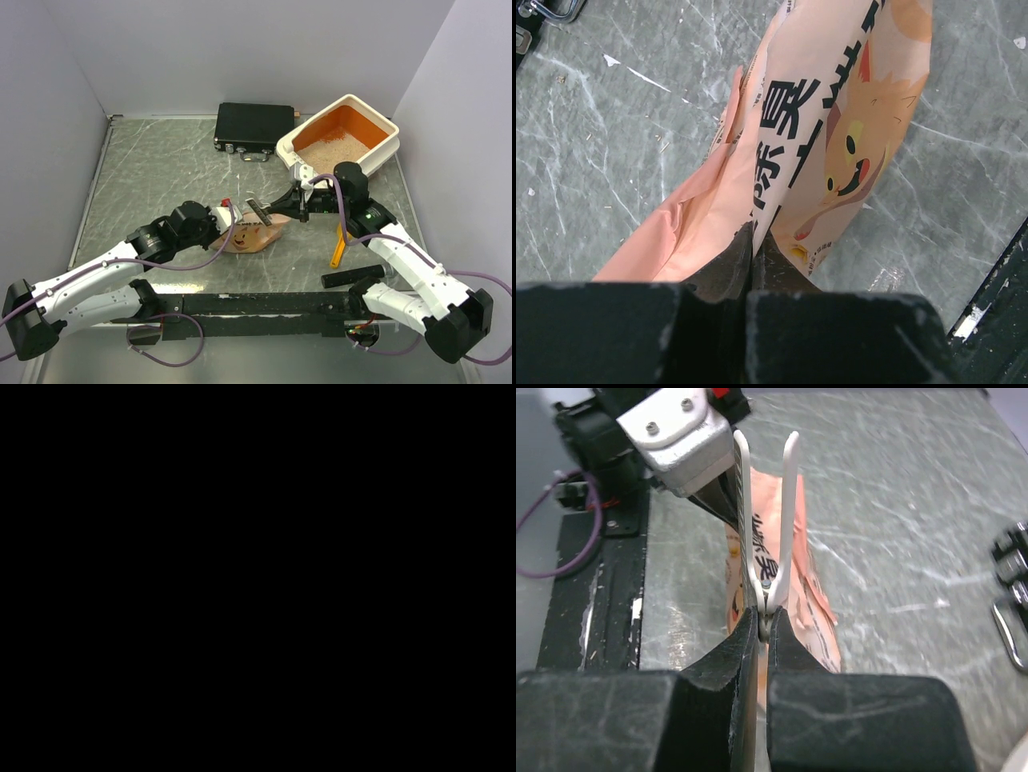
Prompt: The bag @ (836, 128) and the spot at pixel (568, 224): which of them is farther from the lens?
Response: spot at pixel (568, 224)

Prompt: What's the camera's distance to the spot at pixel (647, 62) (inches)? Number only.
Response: 12.9

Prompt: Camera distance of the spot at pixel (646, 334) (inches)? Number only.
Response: 1.2

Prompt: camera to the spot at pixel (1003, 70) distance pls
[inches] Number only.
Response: 9.7

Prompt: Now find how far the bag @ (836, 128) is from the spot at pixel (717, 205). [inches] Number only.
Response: 3.0

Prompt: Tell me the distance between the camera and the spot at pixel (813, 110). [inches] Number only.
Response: 4.2

